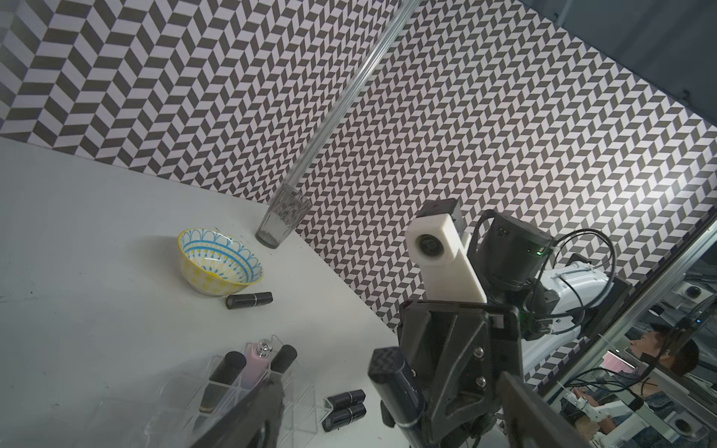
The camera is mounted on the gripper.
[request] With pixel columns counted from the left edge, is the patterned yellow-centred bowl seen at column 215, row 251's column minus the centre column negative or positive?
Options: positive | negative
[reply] negative
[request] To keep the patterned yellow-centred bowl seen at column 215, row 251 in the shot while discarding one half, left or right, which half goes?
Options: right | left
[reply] right
